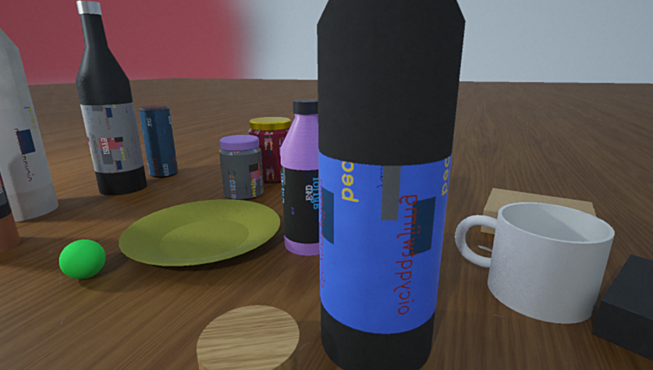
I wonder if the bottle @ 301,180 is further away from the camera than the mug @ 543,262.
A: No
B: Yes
B: Yes
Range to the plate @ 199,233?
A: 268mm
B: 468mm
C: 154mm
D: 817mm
B: 468mm
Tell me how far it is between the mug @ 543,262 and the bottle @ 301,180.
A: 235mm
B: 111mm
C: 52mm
A: 235mm
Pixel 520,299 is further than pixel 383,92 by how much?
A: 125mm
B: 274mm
A: 125mm
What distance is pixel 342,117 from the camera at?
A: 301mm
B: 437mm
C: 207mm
C: 207mm
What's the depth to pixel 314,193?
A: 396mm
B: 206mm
A: 396mm
